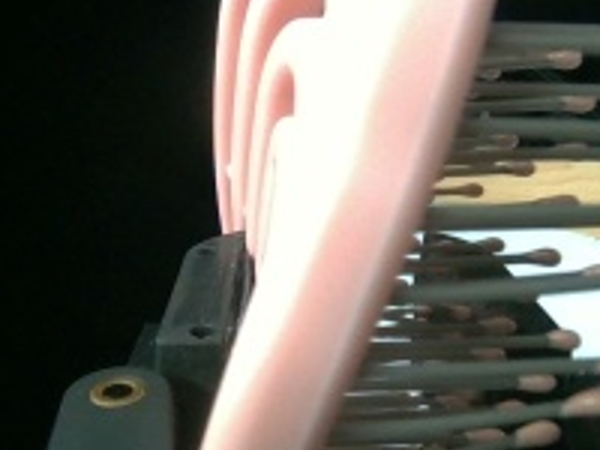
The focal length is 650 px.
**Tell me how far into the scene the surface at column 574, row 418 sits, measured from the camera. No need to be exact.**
7 cm

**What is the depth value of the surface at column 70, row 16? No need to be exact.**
95 cm

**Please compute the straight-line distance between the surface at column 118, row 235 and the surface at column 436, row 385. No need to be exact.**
102 cm

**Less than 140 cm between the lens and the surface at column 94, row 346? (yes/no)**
Yes

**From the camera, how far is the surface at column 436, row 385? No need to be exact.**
7 cm

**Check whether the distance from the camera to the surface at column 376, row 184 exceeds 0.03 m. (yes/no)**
Yes

